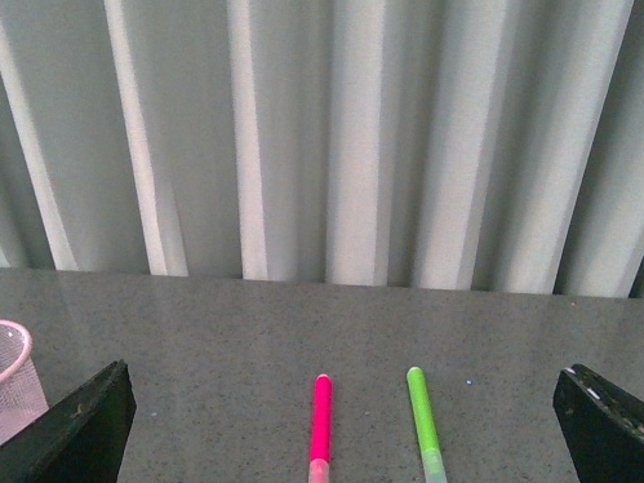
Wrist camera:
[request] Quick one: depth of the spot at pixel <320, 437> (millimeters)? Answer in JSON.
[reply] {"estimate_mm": 415}
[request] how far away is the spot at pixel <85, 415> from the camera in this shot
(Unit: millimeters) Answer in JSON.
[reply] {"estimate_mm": 79}
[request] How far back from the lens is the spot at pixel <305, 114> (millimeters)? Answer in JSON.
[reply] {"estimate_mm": 591}
